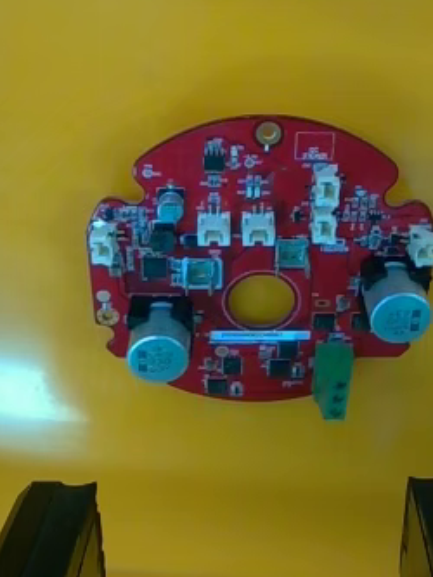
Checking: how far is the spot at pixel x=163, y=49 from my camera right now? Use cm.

about 16.5 centimeters

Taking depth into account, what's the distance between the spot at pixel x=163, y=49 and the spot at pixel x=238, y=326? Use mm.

about 78 millimeters

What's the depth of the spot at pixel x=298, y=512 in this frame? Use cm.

about 23.2 centimeters

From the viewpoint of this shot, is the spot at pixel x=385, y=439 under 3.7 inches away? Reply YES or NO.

NO

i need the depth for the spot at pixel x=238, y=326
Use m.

about 0.194 meters

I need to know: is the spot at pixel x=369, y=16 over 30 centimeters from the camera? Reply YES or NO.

NO

